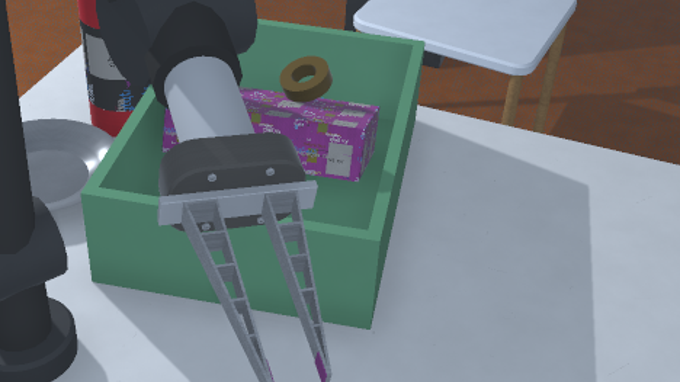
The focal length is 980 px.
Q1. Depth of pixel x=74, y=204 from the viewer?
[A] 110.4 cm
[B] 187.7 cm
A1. [A]

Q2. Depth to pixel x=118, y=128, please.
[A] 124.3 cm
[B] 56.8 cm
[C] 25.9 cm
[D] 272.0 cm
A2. [A]

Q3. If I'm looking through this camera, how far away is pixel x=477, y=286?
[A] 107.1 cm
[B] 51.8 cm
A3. [A]

